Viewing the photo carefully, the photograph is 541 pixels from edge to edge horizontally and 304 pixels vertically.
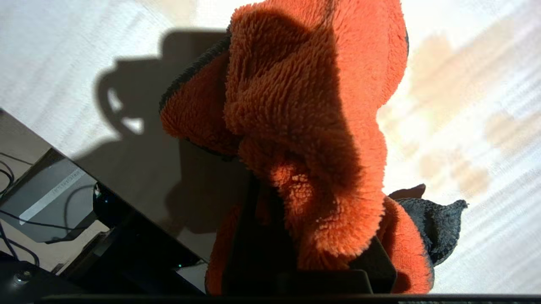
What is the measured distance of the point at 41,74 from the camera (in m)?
0.11

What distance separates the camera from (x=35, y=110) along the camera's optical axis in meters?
0.11

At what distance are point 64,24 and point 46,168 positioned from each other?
0.61 m

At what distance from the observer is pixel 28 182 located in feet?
1.88

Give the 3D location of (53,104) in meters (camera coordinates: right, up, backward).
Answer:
(-0.091, 0.020, -0.114)

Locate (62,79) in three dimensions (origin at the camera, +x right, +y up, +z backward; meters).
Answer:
(-0.086, 0.030, -0.111)

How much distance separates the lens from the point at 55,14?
0.10 meters

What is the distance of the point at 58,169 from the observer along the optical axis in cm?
56.9

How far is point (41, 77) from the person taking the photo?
0.358ft

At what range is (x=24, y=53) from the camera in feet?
0.35

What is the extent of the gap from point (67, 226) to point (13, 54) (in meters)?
0.66

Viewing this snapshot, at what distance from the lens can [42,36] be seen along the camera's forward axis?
105mm
